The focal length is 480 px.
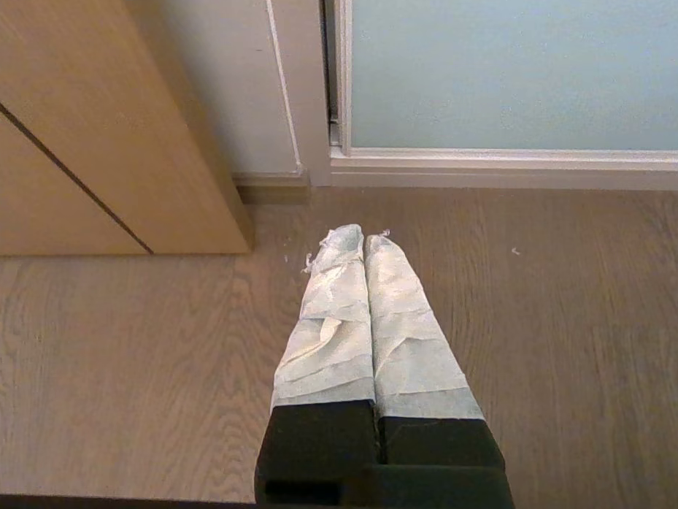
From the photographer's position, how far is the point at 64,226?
65.4 centimetres

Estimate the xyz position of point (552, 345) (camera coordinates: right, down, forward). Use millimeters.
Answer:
(325, 139, 735)

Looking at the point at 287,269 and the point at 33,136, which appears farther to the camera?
the point at 287,269

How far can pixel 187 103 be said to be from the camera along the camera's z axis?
449 mm

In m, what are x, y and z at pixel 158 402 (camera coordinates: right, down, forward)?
(-0.274, 0.223, 0.696)

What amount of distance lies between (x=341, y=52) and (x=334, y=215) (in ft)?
1.000

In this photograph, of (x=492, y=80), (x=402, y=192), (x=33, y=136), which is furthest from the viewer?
(x=402, y=192)

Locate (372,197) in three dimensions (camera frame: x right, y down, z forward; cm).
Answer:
(5.7, -9.9, 83.1)

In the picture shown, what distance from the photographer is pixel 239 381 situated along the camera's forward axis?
0.709 meters

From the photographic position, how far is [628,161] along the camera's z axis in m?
0.782

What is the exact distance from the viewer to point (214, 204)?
0.601m

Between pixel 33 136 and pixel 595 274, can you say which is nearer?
pixel 33 136

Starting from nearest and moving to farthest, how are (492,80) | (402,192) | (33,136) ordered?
(33,136), (492,80), (402,192)

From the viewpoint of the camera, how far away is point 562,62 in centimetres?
59.4

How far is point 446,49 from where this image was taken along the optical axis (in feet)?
1.871

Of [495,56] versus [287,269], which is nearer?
[495,56]

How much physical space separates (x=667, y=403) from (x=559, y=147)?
413 mm

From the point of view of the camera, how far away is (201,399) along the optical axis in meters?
0.698

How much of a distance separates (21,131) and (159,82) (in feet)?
0.566

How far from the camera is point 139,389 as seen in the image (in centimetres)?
70.3

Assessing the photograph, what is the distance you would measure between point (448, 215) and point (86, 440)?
67.2 centimetres

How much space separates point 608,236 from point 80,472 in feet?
2.957

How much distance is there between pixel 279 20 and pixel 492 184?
48.4cm
